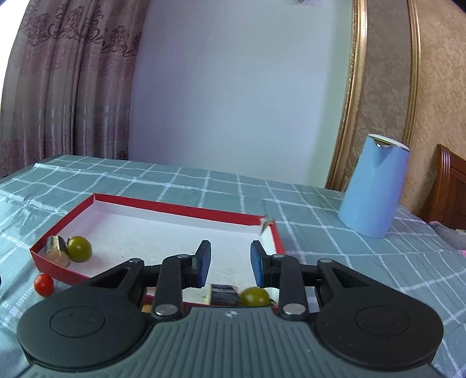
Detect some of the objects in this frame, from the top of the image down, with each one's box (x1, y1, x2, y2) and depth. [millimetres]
- blue thermos jug: [338, 134, 409, 238], 428 mm
- red and white tray: [30, 193, 284, 304], 312 mm
- green round fruit: [67, 236, 92, 262], 219 mm
- green round fruit: [239, 287, 270, 307], 205 mm

